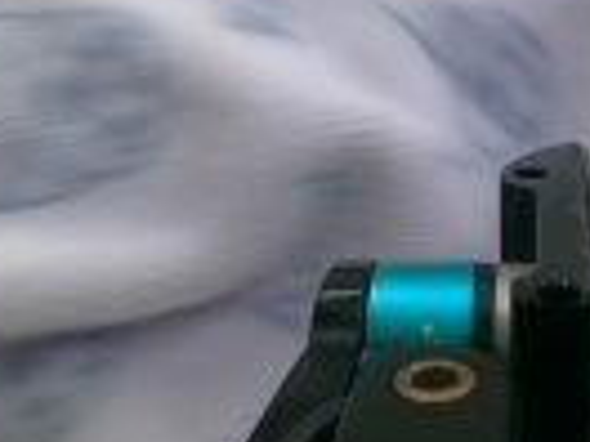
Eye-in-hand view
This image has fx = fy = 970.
range to the spot at column 511, row 180 - 3.9 in.
sensor-to-spot at column 337, row 296 distance - 3.4 in.
d(the spot at column 382, row 216, the spot at column 100, row 341) - 1.7 in.
measured depth of the spot at column 154, row 265 - 5.5 in.
depth reading for the spot at column 100, row 341 - 5.5 in.
the spot at column 534, row 203 distance from viewpoint - 3.7 in.
the spot at column 221, row 189 distance from lens - 5.8 in.
